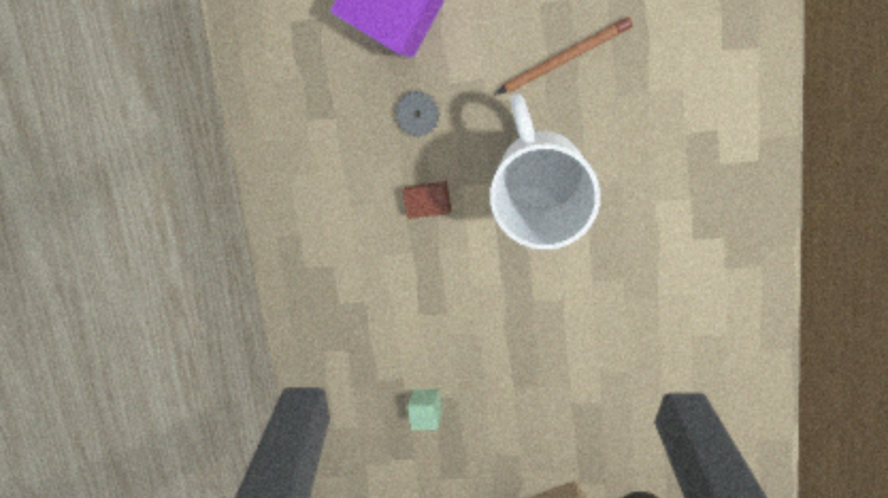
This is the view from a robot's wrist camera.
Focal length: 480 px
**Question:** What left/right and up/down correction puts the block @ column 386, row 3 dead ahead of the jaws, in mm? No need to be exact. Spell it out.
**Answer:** sixty-three millimetres left, thirty-one millimetres up

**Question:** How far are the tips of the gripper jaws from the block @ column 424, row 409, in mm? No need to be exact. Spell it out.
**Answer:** four hundred twelve millimetres

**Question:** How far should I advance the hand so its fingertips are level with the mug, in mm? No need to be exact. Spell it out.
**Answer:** three hundred thirteen millimetres

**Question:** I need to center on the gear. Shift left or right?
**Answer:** left

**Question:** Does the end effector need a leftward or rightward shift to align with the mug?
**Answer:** right

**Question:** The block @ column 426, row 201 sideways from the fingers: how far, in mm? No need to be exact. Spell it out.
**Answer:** thirty-four millimetres left

